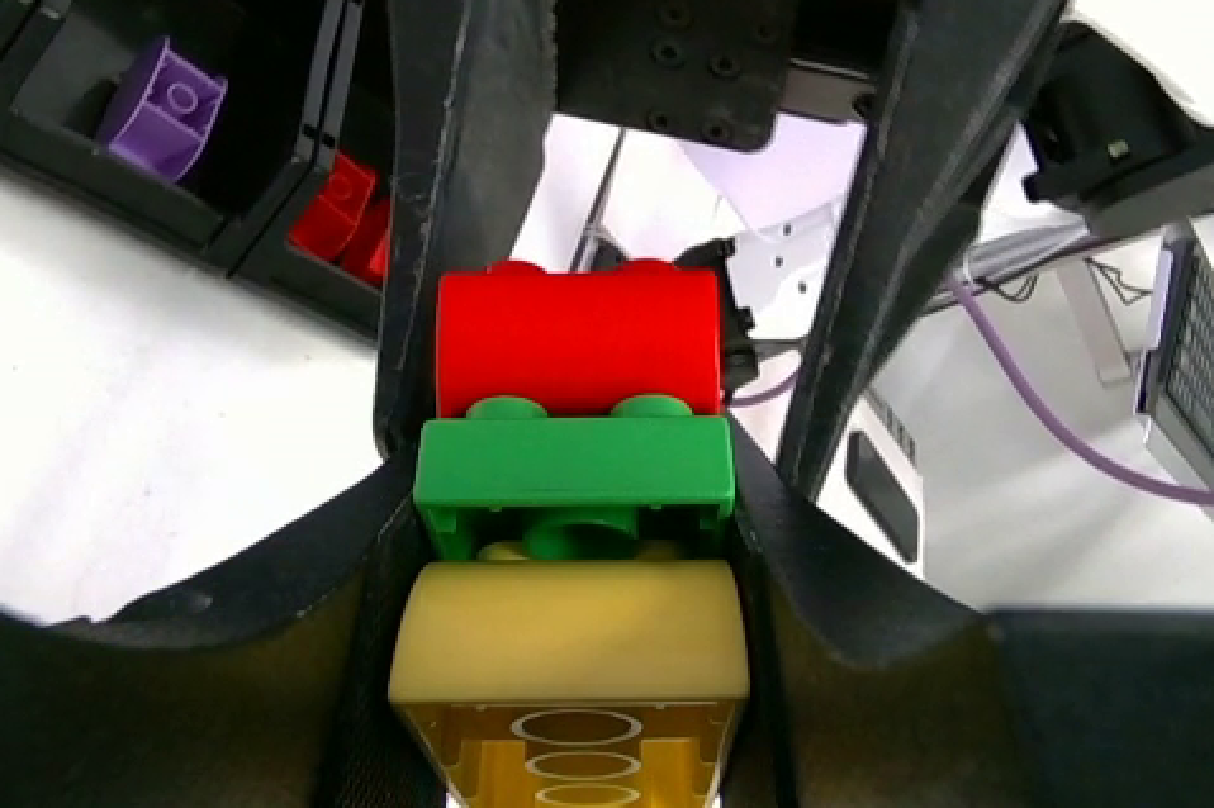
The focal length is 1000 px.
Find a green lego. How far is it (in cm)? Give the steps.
Position in the image: (574, 487)
Edge pixels: (416, 480), (733, 475)
Apparent size = sqrt((733 - 416)^2 + (480 - 475)^2) = 317 px
Physical size: about 3.0 cm
Distance from the camera = focal length * physical size / apparent size = 1000 * 3.0 / 317 = 9.5 cm
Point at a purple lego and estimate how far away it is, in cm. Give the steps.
Position in the image: (163, 107)
Edge pixels: (135, 163), (191, 63)
Apparent size = sqrt((191 - 135)^2 + (163 - 63)^2) = 115 px
Physical size: about 5.2 cm
Distance from the camera = focal length * physical size / apparent size = 1000 * 5.2 / 115 = 45.2 cm
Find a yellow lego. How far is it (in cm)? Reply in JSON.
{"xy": [568, 690], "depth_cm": 8.3}
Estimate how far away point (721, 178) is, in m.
0.936
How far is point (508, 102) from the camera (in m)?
0.148
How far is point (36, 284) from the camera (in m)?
0.401
